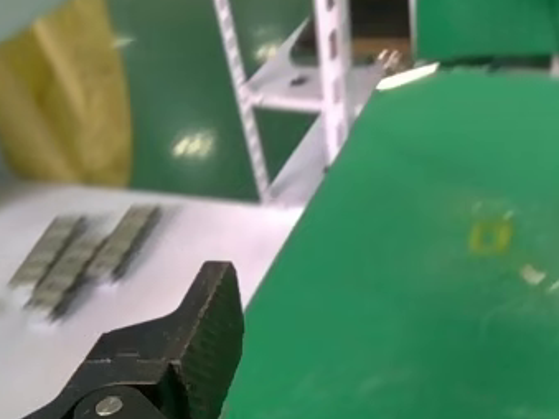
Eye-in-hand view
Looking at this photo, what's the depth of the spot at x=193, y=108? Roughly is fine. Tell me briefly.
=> It's roughly 238 centimeters from the lens.
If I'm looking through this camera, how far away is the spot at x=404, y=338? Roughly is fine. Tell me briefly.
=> Somewhere near 48 centimeters.
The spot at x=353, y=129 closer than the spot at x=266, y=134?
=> yes
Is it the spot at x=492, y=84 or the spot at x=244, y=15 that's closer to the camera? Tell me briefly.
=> The spot at x=492, y=84 sits closer.
